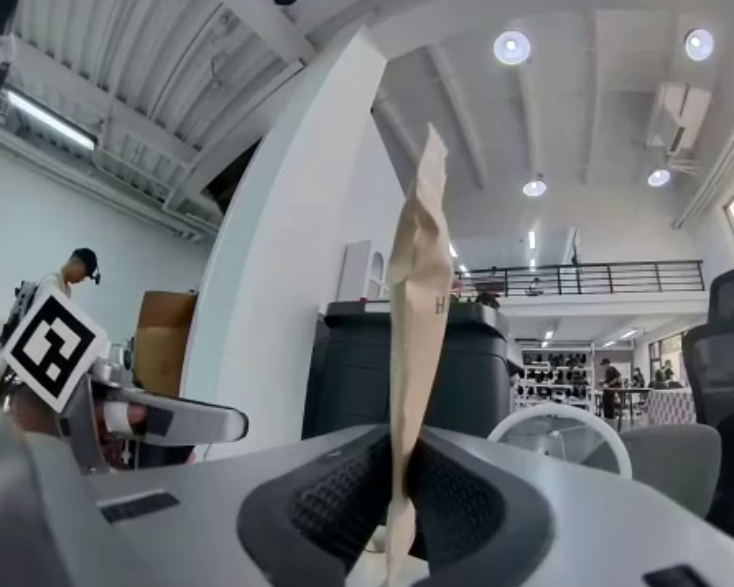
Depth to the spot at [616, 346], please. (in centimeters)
417.4
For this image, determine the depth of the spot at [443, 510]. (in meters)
0.073
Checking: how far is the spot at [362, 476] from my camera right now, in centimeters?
8.3
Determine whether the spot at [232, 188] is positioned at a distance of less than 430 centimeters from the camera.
yep
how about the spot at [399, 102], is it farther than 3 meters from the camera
yep
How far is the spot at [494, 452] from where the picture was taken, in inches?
2.8
